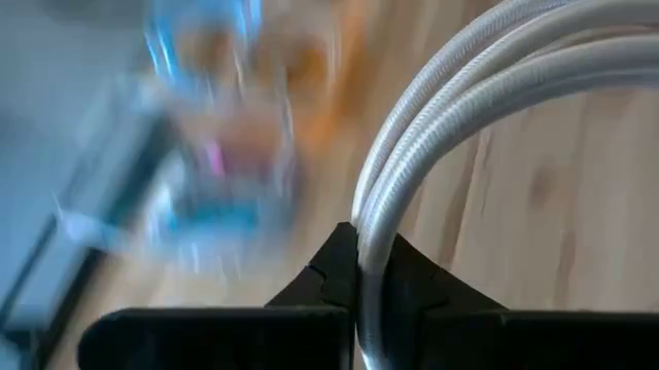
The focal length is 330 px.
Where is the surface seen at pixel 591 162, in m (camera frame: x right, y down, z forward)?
(0.251, -0.024, 0.319)

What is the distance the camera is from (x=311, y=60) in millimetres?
430

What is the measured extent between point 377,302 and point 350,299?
0.019 meters

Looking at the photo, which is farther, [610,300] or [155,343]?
[610,300]

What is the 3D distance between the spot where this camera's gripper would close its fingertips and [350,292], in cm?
4.6

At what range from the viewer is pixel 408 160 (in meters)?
0.077

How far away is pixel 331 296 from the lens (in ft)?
0.204

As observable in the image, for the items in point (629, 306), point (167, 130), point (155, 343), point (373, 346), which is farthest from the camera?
point (167, 130)

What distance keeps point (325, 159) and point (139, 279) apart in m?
0.265

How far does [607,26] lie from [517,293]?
11.12 inches

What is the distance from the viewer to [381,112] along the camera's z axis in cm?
38.8

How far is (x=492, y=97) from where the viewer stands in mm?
69

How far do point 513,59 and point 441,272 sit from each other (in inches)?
2.04

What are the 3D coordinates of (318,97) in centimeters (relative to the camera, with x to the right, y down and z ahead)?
(-1.6, -11.1, 40.8)

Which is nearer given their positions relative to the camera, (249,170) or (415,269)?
(415,269)

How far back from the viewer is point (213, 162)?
1.367 ft

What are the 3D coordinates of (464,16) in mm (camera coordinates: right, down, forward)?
(162, -208, 402)

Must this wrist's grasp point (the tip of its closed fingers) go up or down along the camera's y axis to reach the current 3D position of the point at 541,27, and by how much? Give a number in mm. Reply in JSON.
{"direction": "up", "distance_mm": 56}

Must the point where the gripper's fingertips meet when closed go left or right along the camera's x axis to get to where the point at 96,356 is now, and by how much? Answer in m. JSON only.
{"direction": "left", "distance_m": 0.035}

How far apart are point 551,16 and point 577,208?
30.3cm

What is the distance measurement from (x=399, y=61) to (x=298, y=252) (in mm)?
257

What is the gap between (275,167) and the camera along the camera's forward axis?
1.301 feet

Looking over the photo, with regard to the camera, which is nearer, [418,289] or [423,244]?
[418,289]

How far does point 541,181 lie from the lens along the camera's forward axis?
325mm

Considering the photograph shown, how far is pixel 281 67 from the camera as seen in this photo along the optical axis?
431 millimetres

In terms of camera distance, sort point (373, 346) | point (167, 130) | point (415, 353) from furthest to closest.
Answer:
1. point (167, 130)
2. point (373, 346)
3. point (415, 353)

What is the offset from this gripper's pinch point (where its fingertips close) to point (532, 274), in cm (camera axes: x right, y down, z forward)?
(17.3, 6.1, 19.2)
